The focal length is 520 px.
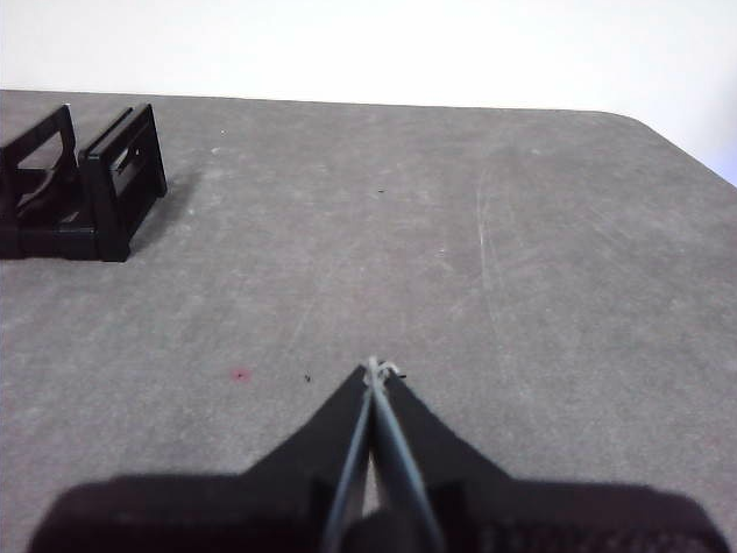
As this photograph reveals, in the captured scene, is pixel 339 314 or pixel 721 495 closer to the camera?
pixel 721 495

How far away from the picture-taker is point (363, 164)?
0.542 m

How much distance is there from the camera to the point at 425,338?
318mm

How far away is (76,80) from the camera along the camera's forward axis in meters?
0.694

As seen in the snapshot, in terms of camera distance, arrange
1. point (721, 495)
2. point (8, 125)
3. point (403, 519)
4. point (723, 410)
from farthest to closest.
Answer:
point (8, 125), point (723, 410), point (721, 495), point (403, 519)

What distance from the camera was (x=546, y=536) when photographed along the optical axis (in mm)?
53

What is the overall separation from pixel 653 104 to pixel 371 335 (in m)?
0.623

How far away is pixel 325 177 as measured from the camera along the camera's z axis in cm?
51.1

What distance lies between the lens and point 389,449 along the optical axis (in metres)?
0.099

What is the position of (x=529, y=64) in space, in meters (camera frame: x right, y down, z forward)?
(0.211, -0.279, 0.690)

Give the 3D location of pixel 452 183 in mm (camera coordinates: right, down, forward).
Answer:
(82, -91, 512)

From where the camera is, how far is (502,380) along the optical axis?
0.956ft

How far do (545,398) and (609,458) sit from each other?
0.042 metres

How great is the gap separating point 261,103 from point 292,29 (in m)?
0.100

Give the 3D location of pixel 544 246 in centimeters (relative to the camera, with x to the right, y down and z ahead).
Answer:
(14.0, -2.4, 41.7)

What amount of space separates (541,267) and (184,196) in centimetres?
30.6

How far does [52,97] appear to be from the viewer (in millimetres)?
673

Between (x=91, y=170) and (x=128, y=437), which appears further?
(x=91, y=170)

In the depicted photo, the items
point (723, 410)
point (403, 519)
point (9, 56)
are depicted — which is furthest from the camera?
point (9, 56)

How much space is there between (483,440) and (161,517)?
22.6 centimetres

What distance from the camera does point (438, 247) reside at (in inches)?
16.10

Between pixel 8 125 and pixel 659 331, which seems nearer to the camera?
pixel 659 331

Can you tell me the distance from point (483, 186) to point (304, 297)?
246mm
